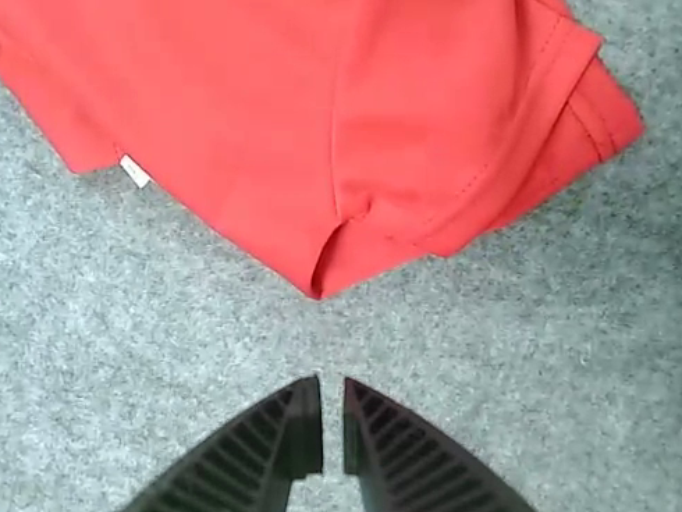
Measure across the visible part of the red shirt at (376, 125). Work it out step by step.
Actual span ≈ 22.9 cm
Opposite edges: (38, 125), (642, 125)
Apparent span = 642 - 38 = 604 px
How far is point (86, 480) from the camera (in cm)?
27.6
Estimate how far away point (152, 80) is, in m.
0.209
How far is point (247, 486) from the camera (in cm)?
9.8
